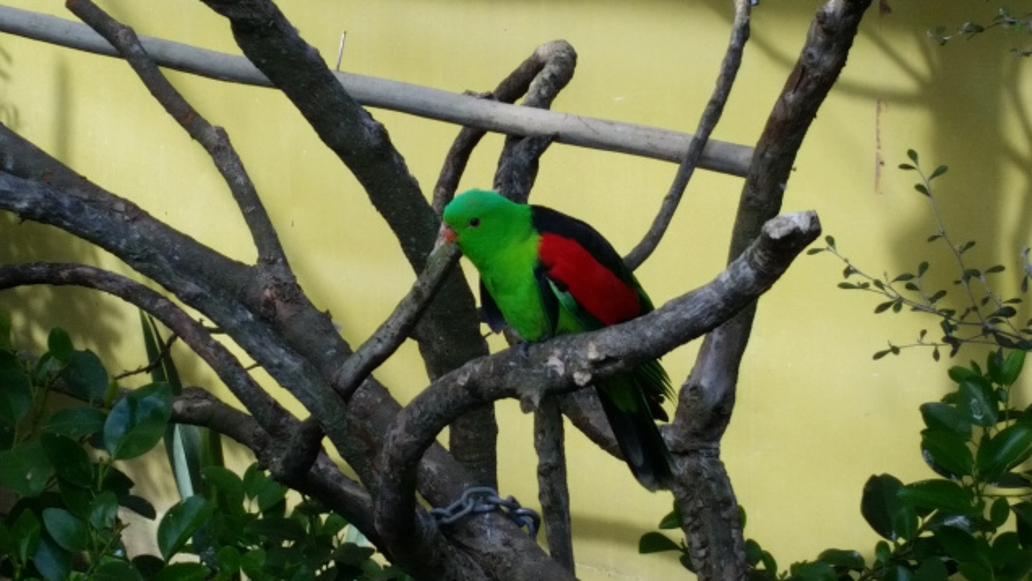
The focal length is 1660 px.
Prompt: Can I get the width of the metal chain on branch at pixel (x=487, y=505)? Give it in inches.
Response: 0.8 inches.

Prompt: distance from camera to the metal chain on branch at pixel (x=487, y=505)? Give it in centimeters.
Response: 140.7 centimeters.

